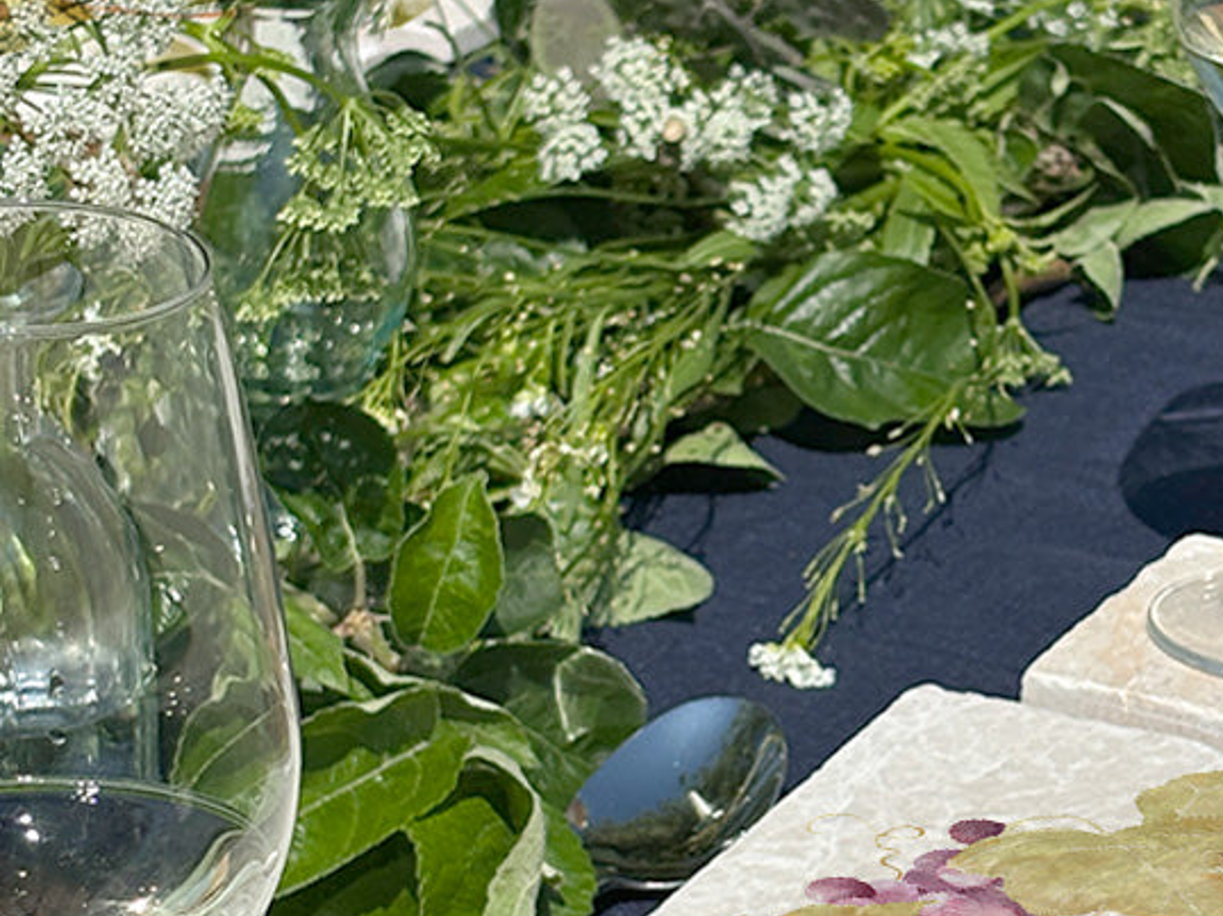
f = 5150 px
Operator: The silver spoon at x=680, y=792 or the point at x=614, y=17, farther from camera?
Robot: point at x=614, y=17
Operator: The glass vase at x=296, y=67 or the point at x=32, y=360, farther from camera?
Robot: glass vase at x=296, y=67
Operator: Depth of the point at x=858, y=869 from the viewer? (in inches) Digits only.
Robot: 41.9
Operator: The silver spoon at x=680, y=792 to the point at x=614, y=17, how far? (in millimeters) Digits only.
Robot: 323
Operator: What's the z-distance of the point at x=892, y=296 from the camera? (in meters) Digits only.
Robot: 1.311
